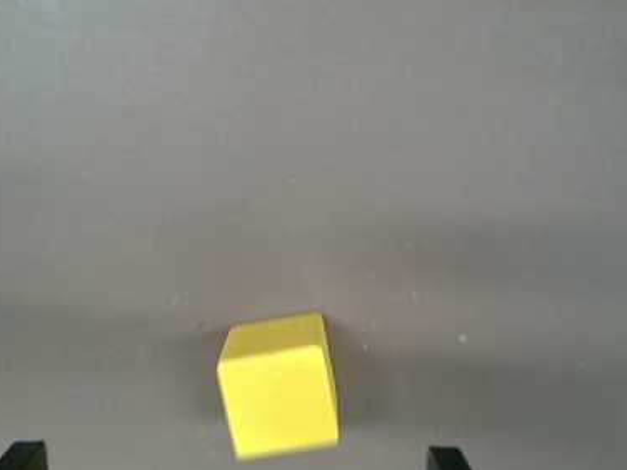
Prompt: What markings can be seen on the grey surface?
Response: The grey surface has a few small pale specks scattered on it.

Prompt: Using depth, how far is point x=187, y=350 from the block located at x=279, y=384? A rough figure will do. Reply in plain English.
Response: The vector from point x=187, y=350 to the block located at x=279, y=384 has a length of 7 cm.

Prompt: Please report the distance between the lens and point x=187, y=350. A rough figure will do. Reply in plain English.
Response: The camera is separated from point x=187, y=350 by 34 cm.

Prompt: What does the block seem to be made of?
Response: Possibly painted wood or foam

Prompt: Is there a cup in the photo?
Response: No, there is no cup in view.

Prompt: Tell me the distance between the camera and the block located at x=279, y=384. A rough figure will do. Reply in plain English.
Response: From the viewpoint of this photo, the block located at x=279, y=384 is 30 cm away.

